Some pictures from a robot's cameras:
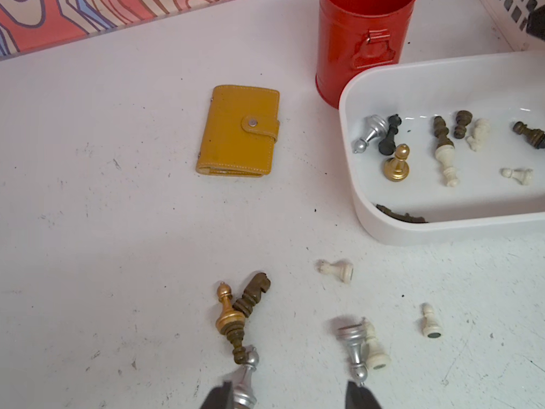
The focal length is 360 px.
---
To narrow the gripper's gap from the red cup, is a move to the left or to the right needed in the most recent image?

Right

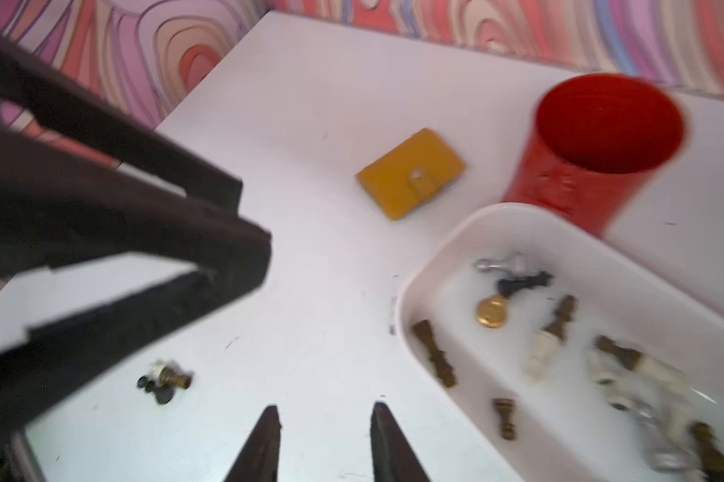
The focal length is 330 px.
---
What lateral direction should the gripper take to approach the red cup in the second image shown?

Right

